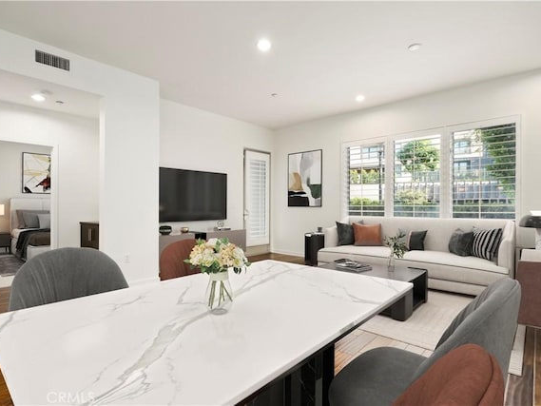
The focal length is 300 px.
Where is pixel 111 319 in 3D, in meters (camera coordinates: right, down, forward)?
(-0.52, 0.38, 0.98)

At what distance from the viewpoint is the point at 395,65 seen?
3.80 m

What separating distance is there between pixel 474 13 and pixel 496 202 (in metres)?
2.55

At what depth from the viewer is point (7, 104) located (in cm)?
406

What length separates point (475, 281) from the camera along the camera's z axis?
350 centimetres

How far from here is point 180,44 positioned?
10.6 ft

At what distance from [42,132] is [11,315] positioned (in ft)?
14.6

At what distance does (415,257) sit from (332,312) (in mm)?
3381

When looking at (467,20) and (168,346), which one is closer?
(168,346)

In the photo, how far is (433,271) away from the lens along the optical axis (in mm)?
3794

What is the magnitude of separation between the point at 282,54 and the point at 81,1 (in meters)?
2.00

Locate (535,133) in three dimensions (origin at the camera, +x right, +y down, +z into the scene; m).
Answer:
(3.37, -0.88, 4.01)

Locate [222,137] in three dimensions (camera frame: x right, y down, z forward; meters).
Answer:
(-0.92, -1.27, 5.86)

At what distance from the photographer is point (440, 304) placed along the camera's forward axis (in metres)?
3.35

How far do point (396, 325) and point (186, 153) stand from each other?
407cm

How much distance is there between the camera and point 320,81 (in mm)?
4287

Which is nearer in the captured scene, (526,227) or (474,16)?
(474,16)

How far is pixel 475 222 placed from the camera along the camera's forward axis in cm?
424

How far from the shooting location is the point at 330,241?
509 centimetres

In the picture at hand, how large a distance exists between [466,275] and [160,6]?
4.17 meters

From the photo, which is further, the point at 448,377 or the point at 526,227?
the point at 526,227

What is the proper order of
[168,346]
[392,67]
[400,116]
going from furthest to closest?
[400,116], [392,67], [168,346]

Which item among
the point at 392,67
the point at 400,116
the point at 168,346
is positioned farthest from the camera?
the point at 400,116
